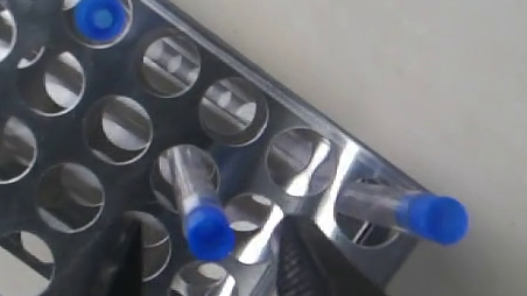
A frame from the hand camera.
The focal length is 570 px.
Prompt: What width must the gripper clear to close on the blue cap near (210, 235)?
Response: 1.2 cm

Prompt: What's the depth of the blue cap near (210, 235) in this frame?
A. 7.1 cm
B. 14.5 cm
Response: B

